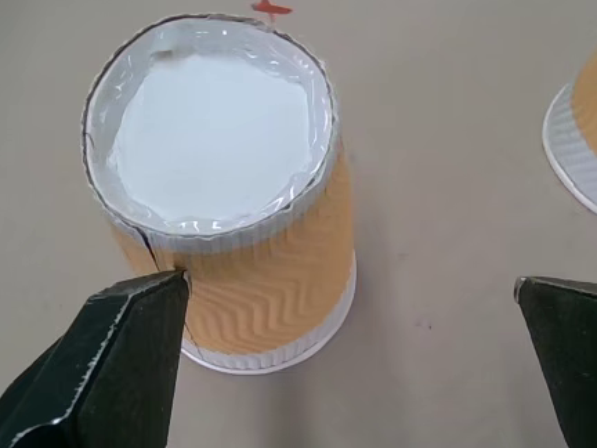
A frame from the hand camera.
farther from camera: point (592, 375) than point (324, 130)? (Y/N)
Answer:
N
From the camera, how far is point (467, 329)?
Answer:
Depth: 18.7 centimeters.
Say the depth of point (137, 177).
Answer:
Looks like 11.4 centimeters.
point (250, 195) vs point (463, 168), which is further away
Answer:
Point (463, 168) is further.
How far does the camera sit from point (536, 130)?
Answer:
I'd estimate 22.4 centimeters.
